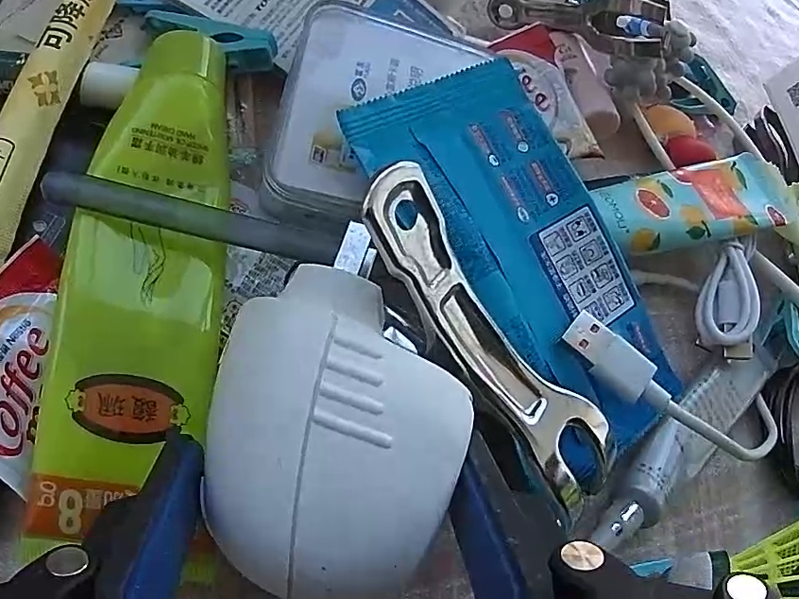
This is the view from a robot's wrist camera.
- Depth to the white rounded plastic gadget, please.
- The camera is 97mm from the white rounded plastic gadget.
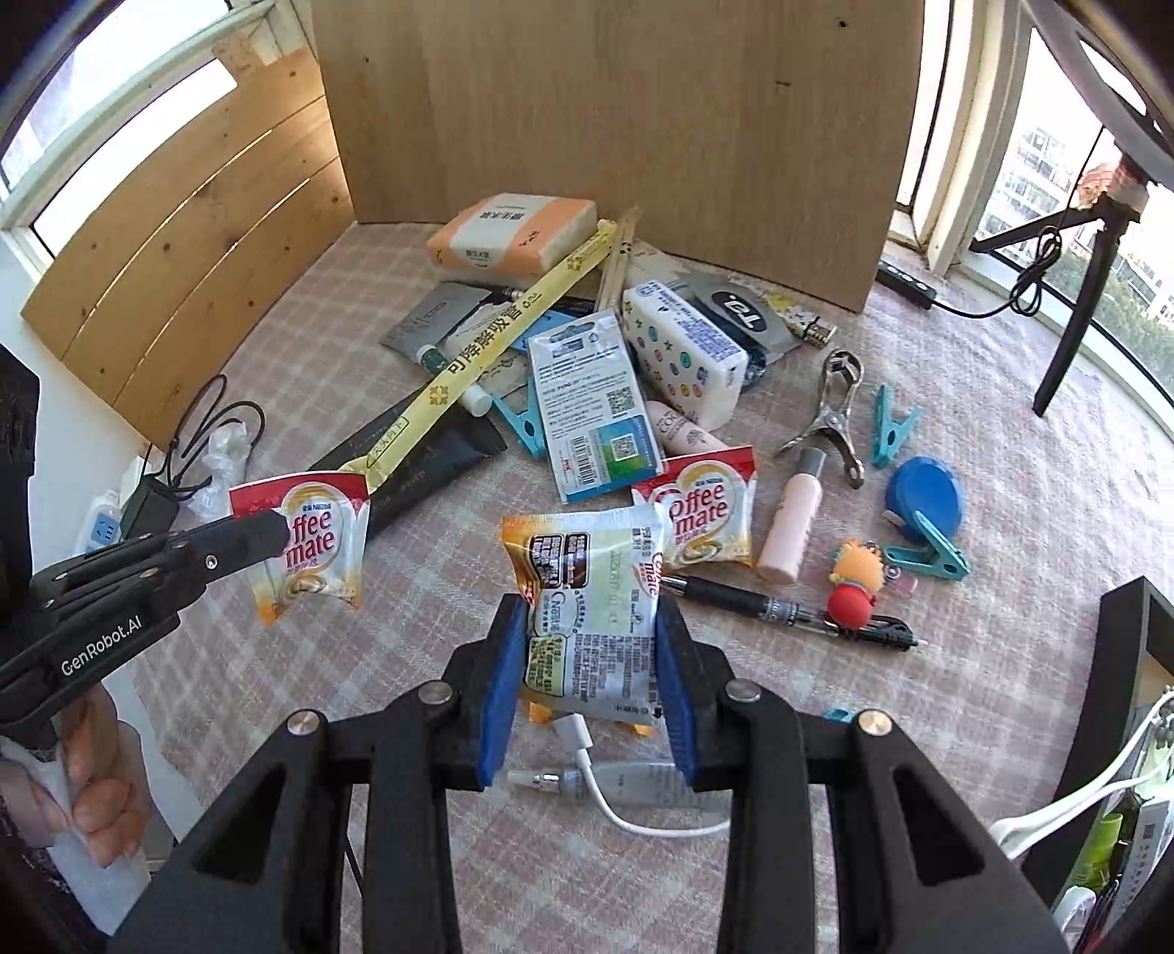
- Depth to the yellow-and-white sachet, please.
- The camera is 105mm from the yellow-and-white sachet.
